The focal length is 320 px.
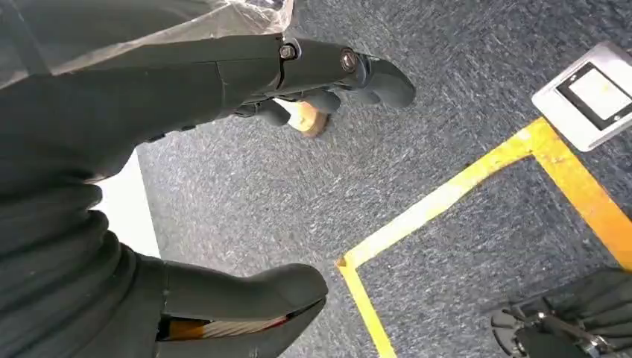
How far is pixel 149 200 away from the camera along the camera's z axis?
1478mm

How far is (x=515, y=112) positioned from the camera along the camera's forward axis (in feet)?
1.698

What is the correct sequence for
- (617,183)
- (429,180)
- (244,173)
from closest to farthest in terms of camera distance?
(617,183) → (429,180) → (244,173)

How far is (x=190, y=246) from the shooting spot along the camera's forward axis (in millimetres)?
1220

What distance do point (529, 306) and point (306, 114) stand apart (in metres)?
0.580

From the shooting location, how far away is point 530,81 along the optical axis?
50.5cm

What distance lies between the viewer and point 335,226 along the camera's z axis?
30.14 inches

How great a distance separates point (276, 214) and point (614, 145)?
2.373 feet

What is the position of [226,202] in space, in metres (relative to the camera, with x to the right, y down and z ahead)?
(-0.315, 0.072, 1.062)

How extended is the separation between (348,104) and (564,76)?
0.405 m

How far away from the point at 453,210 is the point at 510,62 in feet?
0.878

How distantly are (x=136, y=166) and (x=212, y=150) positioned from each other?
68.2 centimetres

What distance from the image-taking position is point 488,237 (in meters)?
0.543

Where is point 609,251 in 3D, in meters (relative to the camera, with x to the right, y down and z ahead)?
(0.402, 0.099, 0.441)

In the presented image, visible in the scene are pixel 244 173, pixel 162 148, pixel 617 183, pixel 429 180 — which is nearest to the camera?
pixel 617 183

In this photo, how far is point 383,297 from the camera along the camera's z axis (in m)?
0.680

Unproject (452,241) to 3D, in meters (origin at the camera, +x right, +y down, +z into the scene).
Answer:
(0.240, 0.111, 0.583)

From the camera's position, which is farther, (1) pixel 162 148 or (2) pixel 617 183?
(1) pixel 162 148

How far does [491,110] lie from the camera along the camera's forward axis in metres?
0.541

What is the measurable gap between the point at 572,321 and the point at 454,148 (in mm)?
314

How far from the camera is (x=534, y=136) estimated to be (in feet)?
1.639

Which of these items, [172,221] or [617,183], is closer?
[617,183]

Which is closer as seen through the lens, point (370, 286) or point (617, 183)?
point (617, 183)
